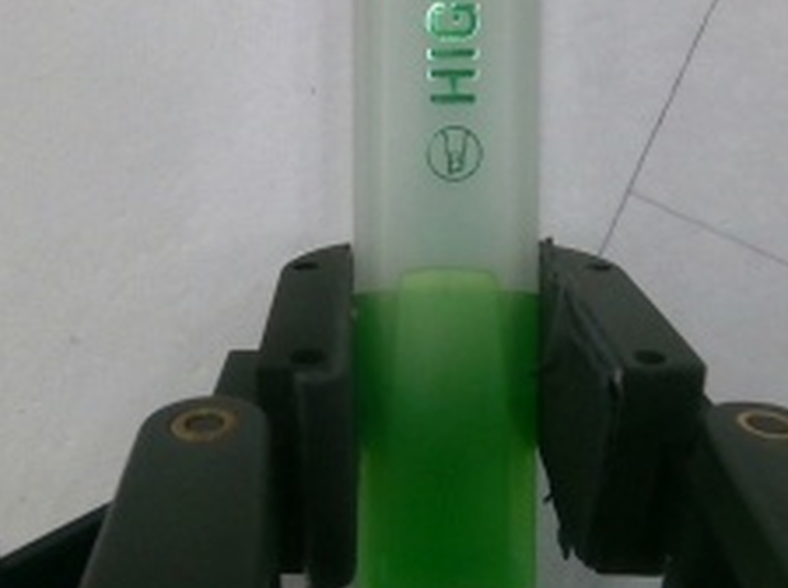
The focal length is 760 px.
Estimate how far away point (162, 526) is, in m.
0.06
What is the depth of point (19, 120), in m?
0.11
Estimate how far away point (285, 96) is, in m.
0.11
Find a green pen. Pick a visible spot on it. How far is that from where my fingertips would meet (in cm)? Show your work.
Where the fingertips would meet: at (426, 352), depth ≈ 10.8 cm
Green pen: at (446, 15), depth ≈ 8.9 cm
Ahead = object depth - fingertip depth = 8.9 - 10.8 = -1.9 cm
Right of the fingertips ≈ 0.2 cm
Down from the fingertips ≈ -3.9 cm
Distance = √(ahead² + right² + down²) = √((-1.9)² + 0.2² + (-3.9)²) = 4.3 cm
